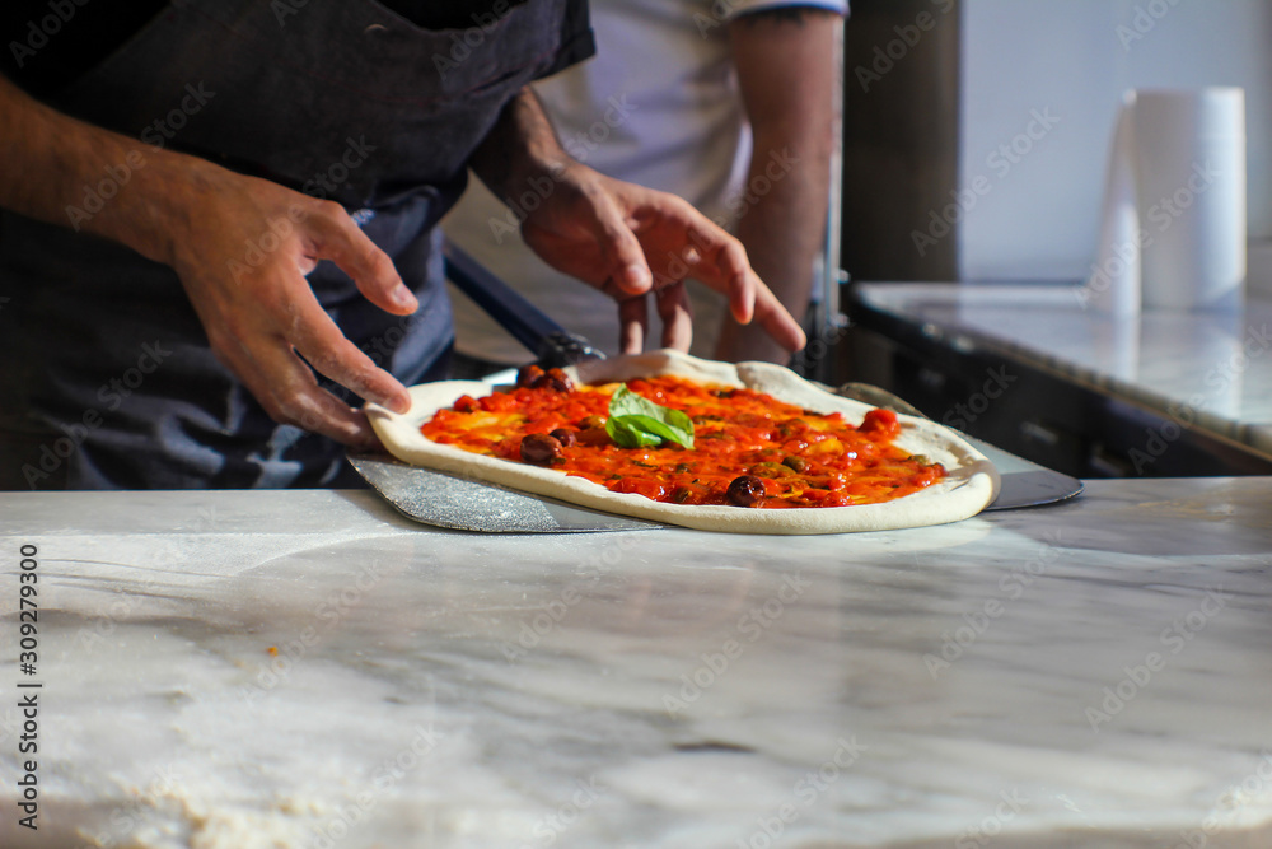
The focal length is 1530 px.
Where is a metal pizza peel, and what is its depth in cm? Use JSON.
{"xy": [567, 517], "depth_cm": 76.9}
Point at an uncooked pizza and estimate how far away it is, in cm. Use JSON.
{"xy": [693, 448], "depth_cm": 87.8}
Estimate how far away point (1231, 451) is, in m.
0.911
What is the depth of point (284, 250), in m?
0.860
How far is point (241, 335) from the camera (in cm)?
87.4
